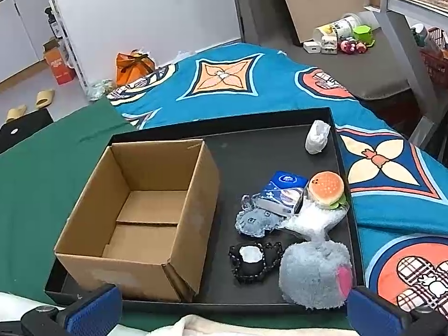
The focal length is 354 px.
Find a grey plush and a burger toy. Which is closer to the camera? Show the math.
Grey plush: pixel (316, 276), depth ≈ 33.2 cm
Burger toy: pixel (326, 189), depth ≈ 46.2 cm
Compare the depths: 33.2 < 46.2
Closer: grey plush
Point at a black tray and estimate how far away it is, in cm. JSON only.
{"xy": [253, 146], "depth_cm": 58.4}
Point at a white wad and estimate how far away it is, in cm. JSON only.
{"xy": [311, 220], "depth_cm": 43.5}
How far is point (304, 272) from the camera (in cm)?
33.8
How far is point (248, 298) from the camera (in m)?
0.406
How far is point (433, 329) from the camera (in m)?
0.075
